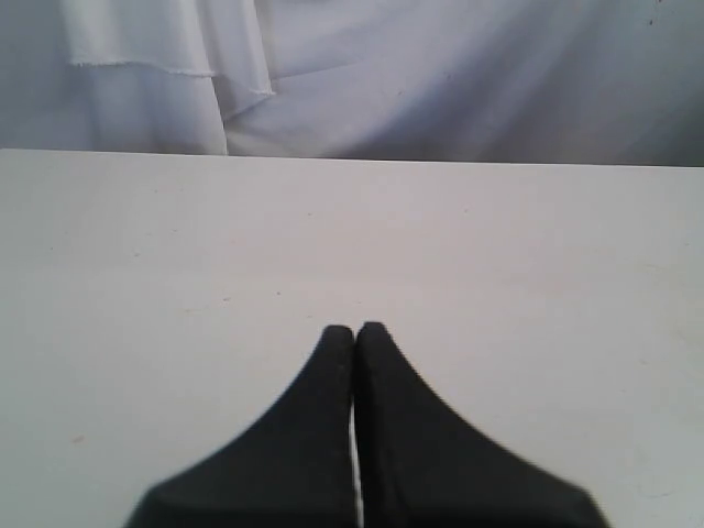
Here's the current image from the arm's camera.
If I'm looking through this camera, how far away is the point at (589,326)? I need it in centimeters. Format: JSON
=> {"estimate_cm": 41.4}
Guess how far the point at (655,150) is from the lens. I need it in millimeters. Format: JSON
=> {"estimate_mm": 865}
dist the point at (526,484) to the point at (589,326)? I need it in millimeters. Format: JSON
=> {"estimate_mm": 393}
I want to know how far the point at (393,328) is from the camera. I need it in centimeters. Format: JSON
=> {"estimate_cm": 41.1}
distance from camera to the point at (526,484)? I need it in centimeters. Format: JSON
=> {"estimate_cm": 5.8}
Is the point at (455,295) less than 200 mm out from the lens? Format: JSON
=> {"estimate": false}
